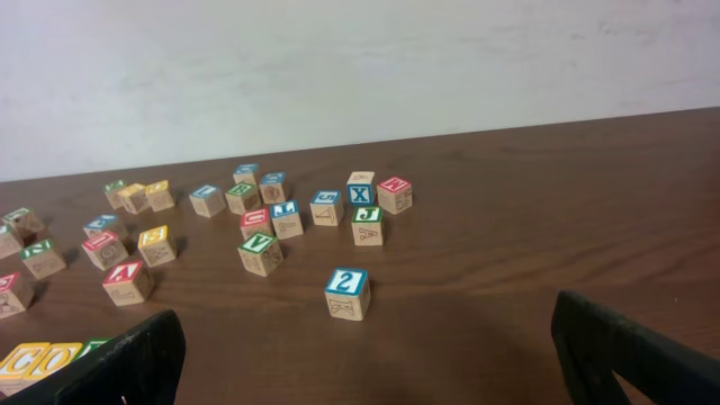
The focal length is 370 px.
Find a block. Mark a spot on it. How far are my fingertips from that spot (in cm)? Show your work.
Where the fingertips would meet: at (355, 334), depth: about 9.5 cm
Block: at (349, 285), depth: about 30.0 cm
Forward = object depth - fingertip depth = 30.0 - 9.5 = 20.5 cm
Right of the fingertips: about -0.6 cm
Down from the fingertips: about 3.4 cm
Straight-line distance = sqrt(forward^2 + right^2 + down^2) = sqrt(20.5^2 + (-0.6)^2 + 3.4^2) = 20.8 cm
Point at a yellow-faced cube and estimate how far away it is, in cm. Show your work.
Position in the image: (155, 243)
Opposite edges: (151, 230), (162, 263)
Size in the image = sqrt((162 - 151)^2 + (263 - 230)^2) = 35 px
Real size: about 3.9 cm
Distance = focal length * real size / size in the image = 370 * 3.9 / 35 = 41.2 cm
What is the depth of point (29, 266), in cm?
40.1
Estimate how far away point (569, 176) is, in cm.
44.9
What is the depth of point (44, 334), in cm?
33.9
